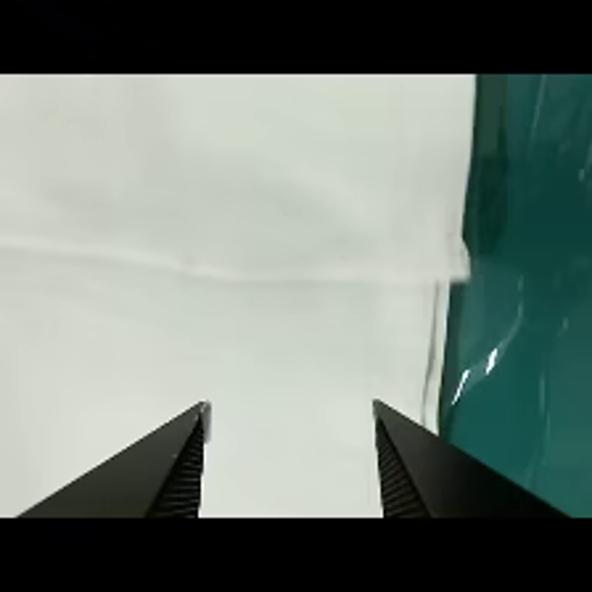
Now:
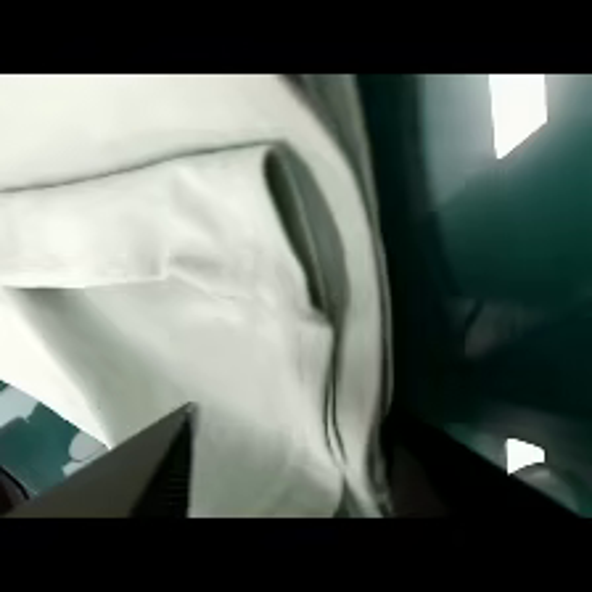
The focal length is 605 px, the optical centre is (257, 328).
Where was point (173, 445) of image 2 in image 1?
on the gripper
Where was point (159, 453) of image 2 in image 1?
on the gripper
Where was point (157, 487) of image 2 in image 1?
on the gripper
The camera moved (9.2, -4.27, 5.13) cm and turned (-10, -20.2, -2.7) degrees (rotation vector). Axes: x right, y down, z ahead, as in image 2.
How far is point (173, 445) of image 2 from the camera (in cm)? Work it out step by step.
Same point in image 1: it moves with the camera, so can't triangulate
Depth ≈ 13.8 cm
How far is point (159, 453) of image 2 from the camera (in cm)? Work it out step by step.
Same point in image 1: it moves with the camera, so can't triangulate
Depth ≈ 13.2 cm
